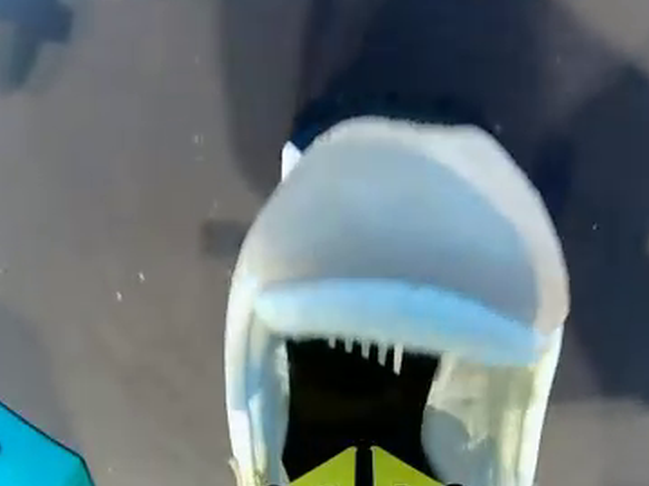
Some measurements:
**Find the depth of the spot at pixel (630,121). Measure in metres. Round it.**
Approx. 0.12 m

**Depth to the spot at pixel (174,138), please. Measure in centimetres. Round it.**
Approx. 16 cm

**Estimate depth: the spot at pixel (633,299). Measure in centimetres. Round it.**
Approx. 14 cm

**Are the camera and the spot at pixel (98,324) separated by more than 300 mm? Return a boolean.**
False

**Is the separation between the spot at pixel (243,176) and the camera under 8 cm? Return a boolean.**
False

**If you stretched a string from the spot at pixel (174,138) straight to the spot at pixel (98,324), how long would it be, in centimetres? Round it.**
Approx. 12 cm

